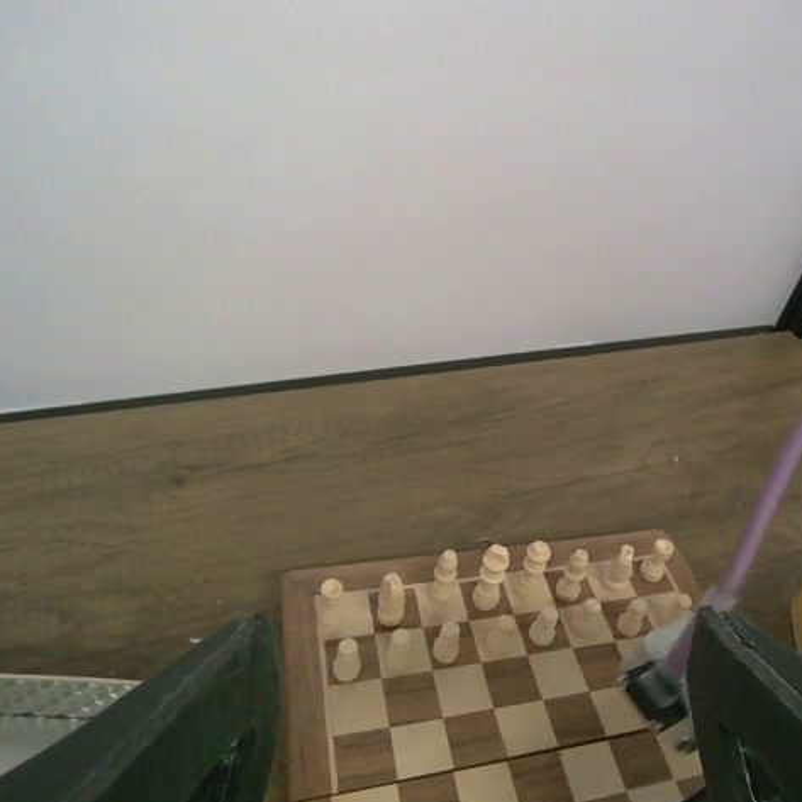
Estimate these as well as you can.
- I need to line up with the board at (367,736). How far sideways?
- Maybe 6.4 cm left.
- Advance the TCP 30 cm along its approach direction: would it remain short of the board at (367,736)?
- No
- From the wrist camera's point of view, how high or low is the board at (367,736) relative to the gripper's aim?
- Target offset 24.3 cm down.
